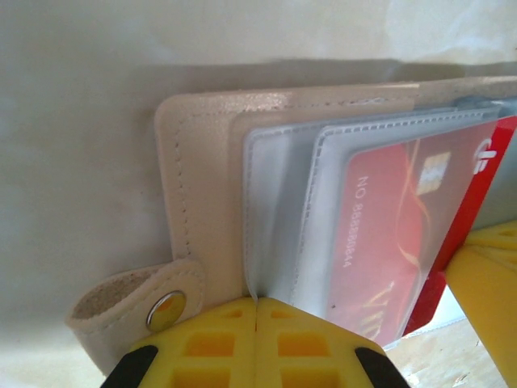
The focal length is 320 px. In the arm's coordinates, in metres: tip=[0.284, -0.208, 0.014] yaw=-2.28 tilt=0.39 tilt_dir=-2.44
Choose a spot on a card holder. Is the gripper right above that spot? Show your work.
Card holder: pixel (202, 178)
Where the gripper would land: (251, 303)
Gap right in the image ≈ -0.012 m
Gap up in the image ≈ 0.046 m
Image right, in the arm's axes = (cos(yaw), sin(yaw)) = (cos(-2.28), sin(-2.28)) = (-0.651, -0.759)
Image up, in the arm's axes = (-sin(yaw), cos(yaw)) = (0.759, -0.651)
Move = gap right * image right + gap up * image up = -0.012 * (-0.651, -0.759) + 0.046 * (0.759, -0.651) = (0.043, -0.021) m
Goal = tip + move = (0.284, -0.208) + (0.043, -0.021) = (0.327, -0.229) m
Length of the move = sqrt(0.043^2 + (-0.021)^2) = 0.048 m
Lined up (within 0.02 m)? 0.048 >= 0.02, so no
